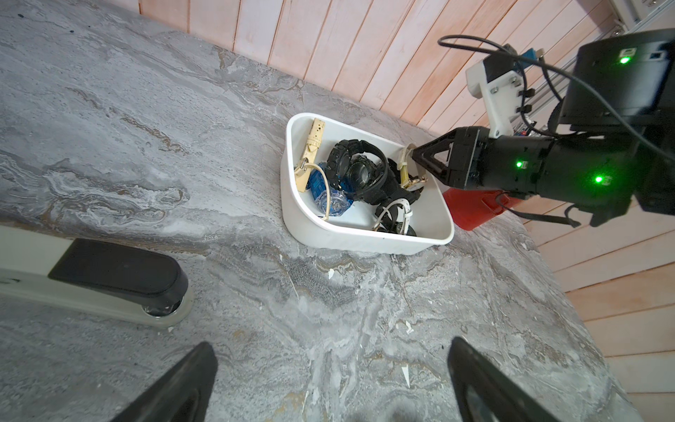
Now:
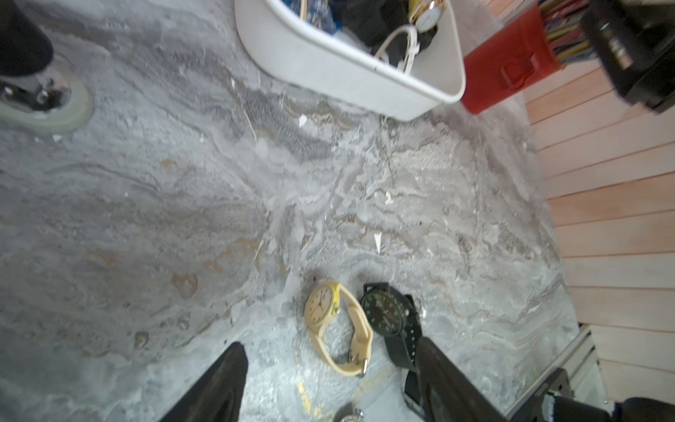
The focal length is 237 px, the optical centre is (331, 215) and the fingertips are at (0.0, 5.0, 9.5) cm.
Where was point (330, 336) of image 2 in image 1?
out of view
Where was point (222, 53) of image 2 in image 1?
[273, 237]
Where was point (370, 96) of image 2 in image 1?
[380, 247]
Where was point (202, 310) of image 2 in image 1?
out of view
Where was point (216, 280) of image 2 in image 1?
out of view
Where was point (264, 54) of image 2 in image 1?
[302, 236]
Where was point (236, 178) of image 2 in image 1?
[285, 335]
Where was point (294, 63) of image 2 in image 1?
[322, 241]
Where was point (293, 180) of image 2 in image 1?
[327, 327]
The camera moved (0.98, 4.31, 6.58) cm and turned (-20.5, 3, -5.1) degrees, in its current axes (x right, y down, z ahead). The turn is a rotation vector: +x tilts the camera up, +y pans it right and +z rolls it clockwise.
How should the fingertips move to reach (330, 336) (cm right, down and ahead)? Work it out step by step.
In image 1: out of view, so can't triangulate
Depth: about 19.4 cm
Right of the camera: about -0.1 cm
Down from the camera: about 9.3 cm
From the fingertips = (right, down, depth) - fingertips = (-0.1, 9.3, 19.4) - (0.0, 5.0, 9.5) = (-0.1, 4.3, 9.9) cm
Between the fingers? no
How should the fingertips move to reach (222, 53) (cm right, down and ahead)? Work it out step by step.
In image 1: (273, 237)
Lens distortion: small, but non-square pixels can throw off triangulation
Depth: about 18.8 cm
Right of the camera: about -8.7 cm
Down from the camera: about -12.1 cm
From the fingertips = (right, down, depth) - fingertips = (-8.7, -12.1, 18.8) - (0.0, 5.0, 9.5) = (-8.7, -17.1, 9.3) cm
Between the fingers? no
